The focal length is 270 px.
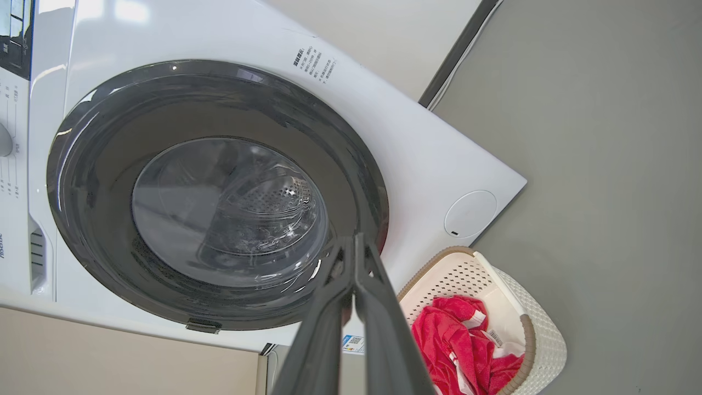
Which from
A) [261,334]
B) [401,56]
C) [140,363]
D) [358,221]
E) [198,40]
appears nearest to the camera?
[198,40]

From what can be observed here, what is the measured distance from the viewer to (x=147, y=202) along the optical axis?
0.419 meters

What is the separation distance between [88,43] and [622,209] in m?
0.746

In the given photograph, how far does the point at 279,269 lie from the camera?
0.556m

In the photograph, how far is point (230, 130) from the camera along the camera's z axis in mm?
366

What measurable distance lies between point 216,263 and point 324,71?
408 mm

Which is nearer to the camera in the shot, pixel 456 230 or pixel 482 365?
pixel 482 365

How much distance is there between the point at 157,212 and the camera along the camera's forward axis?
43.9cm

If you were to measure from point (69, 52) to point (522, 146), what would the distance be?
763mm

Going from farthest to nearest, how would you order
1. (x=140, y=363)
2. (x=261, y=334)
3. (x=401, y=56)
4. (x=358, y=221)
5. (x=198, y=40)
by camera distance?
(x=140, y=363), (x=401, y=56), (x=261, y=334), (x=358, y=221), (x=198, y=40)

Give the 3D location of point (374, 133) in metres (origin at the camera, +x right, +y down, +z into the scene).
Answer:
(0.035, -0.134, 0.421)

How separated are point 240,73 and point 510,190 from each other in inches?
20.49

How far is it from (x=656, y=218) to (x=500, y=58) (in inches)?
23.00

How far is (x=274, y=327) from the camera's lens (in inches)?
23.20

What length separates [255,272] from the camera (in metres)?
0.559

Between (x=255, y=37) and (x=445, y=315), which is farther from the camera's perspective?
(x=445, y=315)

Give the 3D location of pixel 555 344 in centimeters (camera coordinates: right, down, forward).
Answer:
(27.0, 16.7, 34.9)

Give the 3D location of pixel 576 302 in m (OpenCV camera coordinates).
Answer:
(0.343, 0.128, 0.404)

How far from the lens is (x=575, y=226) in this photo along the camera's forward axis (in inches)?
17.32

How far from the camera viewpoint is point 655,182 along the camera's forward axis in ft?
1.190

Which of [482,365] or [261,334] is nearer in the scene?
[482,365]

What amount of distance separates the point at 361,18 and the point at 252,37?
0.611 meters

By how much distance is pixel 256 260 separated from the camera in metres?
0.555
